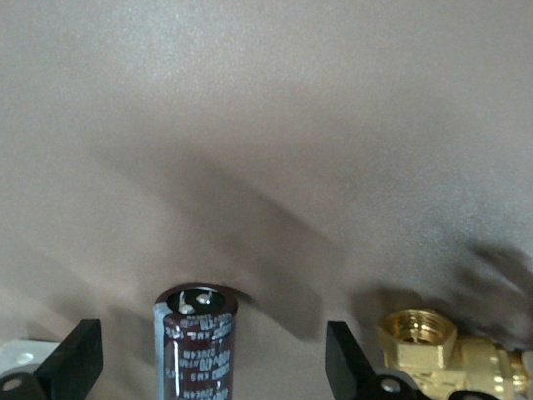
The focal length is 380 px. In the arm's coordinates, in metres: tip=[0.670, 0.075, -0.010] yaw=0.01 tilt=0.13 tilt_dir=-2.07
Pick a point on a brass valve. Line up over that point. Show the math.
Brass valve: pixel (426, 346)
Going straight down, the gripper lands at: (213, 341)
Gap right in the image ≈ 0.076 m
Gap up in the image ≈ 0.018 m
Image right, in the arm's axes = (cos(yaw), sin(yaw)) = (cos(0.01), sin(0.01)) = (1.000, 0.010)
Image up, in the arm's axes = (-sin(yaw), cos(yaw)) = (-0.010, 1.000)
Move = gap right × image right + gap up × image up = 0.076 × (1.000, 0.010) + 0.018 × (-0.010, 1.000) = (0.076, 0.019) m
Goal = tip + move = (0.670, 0.075) + (0.076, 0.019) = (0.746, 0.094) m
Length of the move = √(0.076² + 0.019²) = 0.078 m
Lined up before moving (within 0.02 m)? 0.078 ≥ 0.02, so no
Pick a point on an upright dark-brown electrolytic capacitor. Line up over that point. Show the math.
Upright dark-brown electrolytic capacitor: pixel (195, 357)
Going straight down, the gripper lands at: (213, 341)
Gap right in the image ≈ -0.002 m
Gap up in the image ≈ 0.015 m, after correcting for the viewing angle (in raw pixels, the point is below the landing spot)
Image right, in the arm's axes = (cos(yaw), sin(yaw)) = (cos(0.01), sin(0.01)) = (1.000, 0.010)
Image up, in the arm's axes = (-sin(yaw), cos(yaw)) = (-0.010, 1.000)
Move = gap right × image right + gap up × image up = -0.002 × (1.000, 0.010) + 0.015 × (-0.010, 1.000) = (-0.002, 0.015) m
Goal = tip + move = (0.670, 0.075) + (-0.002, 0.015) = (0.668, 0.090) m
Length of the move = √((-0.002)² + 0.015²) = 0.015 m
Lined up before moving (within 0.02 m)? 0.015 < 0.02, so yes
